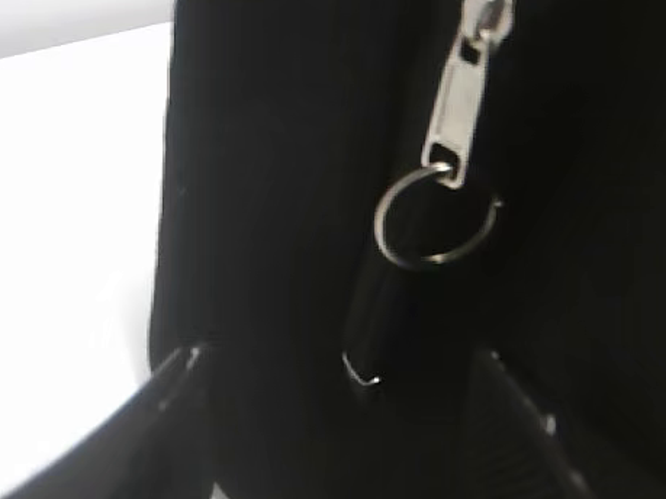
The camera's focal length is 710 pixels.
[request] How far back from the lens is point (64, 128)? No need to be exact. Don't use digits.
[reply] Thirty-one centimetres
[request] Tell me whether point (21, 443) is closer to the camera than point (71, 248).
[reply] Yes
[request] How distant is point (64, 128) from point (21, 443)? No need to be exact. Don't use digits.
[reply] Fifteen centimetres
